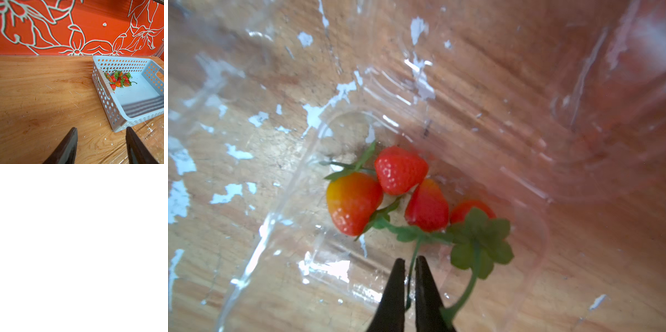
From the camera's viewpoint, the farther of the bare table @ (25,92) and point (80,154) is the bare table @ (25,92).
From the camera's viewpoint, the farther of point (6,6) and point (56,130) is point (6,6).
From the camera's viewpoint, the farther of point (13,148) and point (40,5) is point (40,5).
